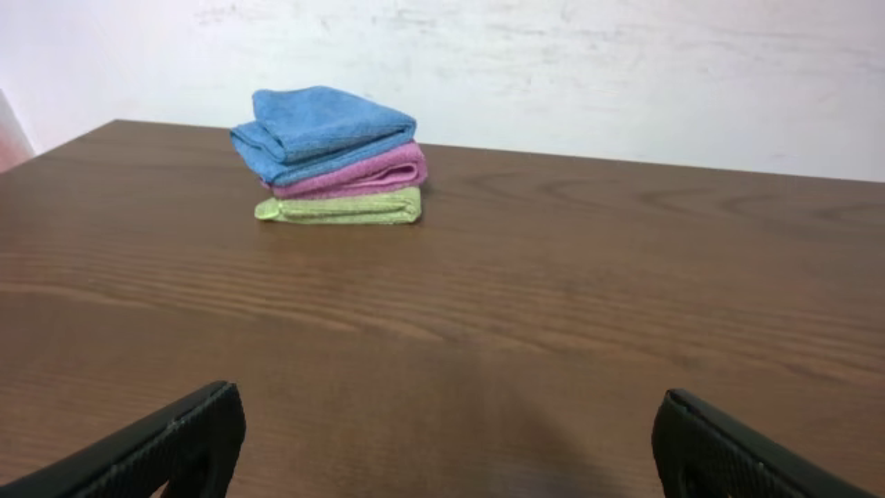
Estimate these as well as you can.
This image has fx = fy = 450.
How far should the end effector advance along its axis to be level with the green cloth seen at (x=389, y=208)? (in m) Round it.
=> 0.33 metres
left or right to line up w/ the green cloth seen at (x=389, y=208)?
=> left
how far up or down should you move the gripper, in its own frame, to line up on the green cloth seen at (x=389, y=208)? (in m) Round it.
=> down 0.08 metres
